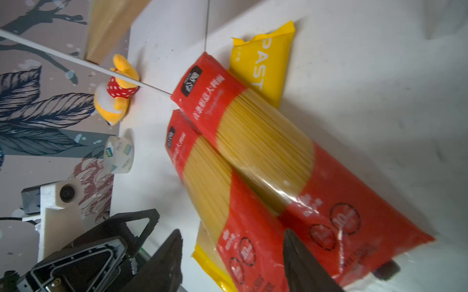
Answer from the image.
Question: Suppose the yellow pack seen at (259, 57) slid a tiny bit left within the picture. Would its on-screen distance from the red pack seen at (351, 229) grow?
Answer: yes

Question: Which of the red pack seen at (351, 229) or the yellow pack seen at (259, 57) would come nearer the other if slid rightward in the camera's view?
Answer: the yellow pack

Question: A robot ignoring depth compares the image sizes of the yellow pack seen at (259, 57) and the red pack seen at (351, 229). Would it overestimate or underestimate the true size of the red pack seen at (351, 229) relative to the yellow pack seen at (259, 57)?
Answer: overestimate

